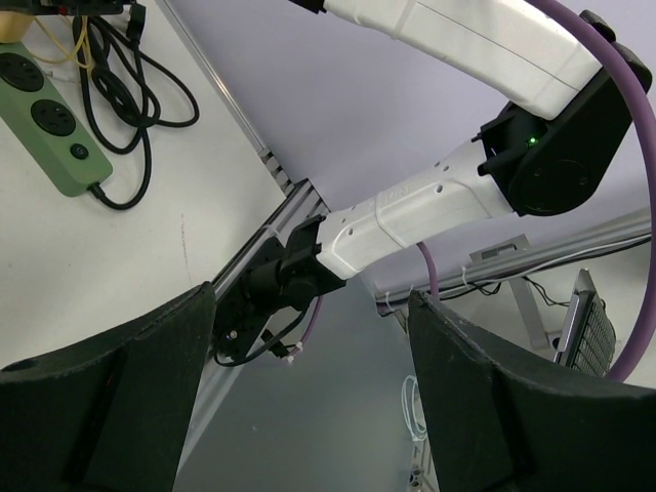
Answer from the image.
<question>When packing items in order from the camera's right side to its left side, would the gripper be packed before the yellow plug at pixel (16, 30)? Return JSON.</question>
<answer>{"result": "yes"}</answer>
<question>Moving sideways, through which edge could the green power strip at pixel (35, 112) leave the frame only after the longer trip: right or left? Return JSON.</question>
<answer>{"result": "right"}</answer>
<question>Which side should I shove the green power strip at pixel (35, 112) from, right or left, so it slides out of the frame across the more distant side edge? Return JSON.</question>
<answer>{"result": "left"}</answer>
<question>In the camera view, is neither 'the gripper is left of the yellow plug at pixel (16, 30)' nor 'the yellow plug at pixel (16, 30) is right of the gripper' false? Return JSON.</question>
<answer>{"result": "no"}</answer>
